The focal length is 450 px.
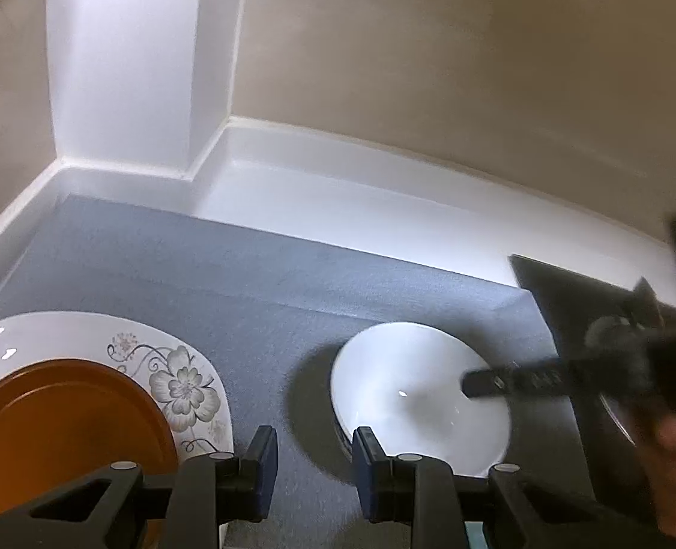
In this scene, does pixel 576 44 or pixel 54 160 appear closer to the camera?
pixel 54 160

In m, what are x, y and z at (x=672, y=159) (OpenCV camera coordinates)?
(0.488, -0.186, 0.507)

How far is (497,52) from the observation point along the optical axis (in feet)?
1.494

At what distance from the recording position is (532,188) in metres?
0.566

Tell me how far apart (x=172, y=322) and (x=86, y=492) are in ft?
0.878

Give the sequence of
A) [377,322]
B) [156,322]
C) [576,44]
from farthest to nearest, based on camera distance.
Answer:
[576,44] → [377,322] → [156,322]

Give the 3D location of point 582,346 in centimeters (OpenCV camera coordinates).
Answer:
(26.3, 7.0, 42.6)

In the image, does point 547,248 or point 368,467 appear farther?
point 547,248

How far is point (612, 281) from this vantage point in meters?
0.554

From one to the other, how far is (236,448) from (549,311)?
0.362m

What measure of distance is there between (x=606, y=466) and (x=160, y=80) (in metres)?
0.519

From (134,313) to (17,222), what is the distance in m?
0.151

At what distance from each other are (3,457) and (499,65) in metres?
0.595

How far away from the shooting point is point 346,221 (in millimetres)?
496

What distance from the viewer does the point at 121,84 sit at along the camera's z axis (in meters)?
0.350

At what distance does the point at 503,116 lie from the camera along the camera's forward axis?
0.507 metres

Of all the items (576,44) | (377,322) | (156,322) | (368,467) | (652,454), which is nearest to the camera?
(368,467)

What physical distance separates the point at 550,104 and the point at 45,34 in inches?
21.92

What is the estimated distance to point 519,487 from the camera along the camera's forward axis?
81mm

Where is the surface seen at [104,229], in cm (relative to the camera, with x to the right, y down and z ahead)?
(-21.6, -4.7, 37.8)

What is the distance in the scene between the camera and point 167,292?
351mm

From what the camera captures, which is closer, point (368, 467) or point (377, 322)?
point (368, 467)

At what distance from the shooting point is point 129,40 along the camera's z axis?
0.324 m
